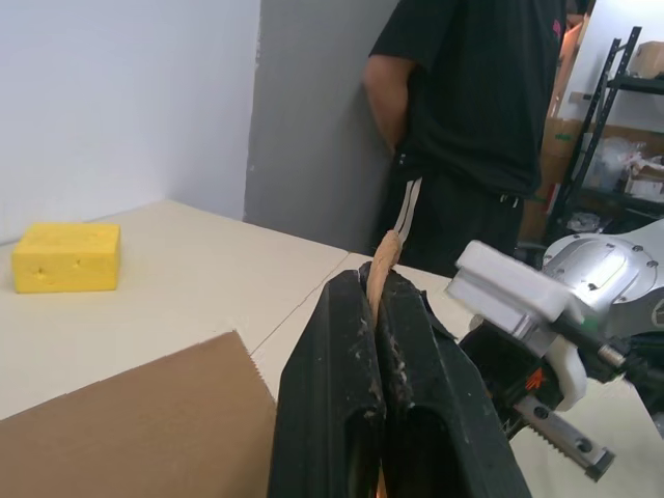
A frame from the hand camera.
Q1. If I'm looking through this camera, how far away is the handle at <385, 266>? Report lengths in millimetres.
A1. 85 mm

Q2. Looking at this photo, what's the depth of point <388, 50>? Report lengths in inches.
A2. 32.3 in

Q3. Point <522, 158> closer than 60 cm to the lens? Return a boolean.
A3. false

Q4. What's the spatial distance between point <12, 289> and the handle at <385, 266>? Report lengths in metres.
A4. 0.515 m

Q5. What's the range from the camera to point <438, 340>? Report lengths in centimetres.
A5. 6.7 cm

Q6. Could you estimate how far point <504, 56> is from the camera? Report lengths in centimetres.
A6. 83.4 cm

